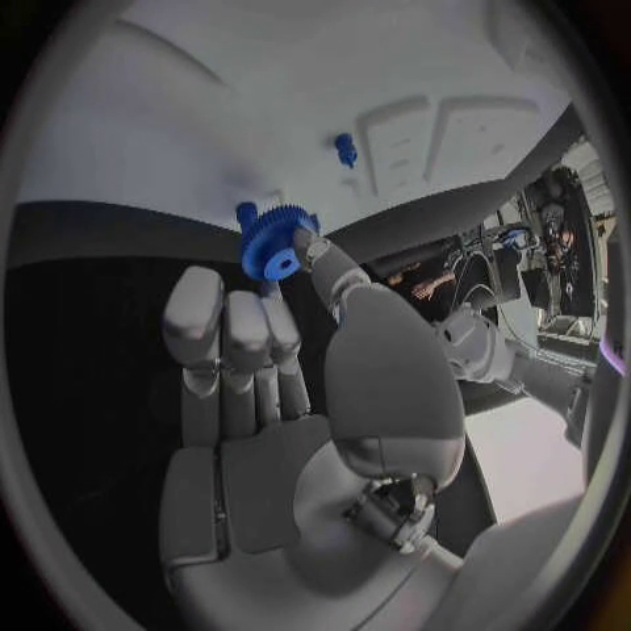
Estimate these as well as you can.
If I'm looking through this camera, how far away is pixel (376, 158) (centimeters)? That's 12.3 cm.
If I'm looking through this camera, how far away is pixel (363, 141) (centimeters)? That's 11.0 cm.
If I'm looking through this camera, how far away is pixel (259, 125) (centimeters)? That's 8.3 cm.
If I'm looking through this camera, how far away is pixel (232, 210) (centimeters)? That's 15.7 cm.
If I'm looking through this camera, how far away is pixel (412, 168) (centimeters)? That's 14.1 cm.
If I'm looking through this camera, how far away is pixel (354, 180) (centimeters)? That's 16.1 cm.
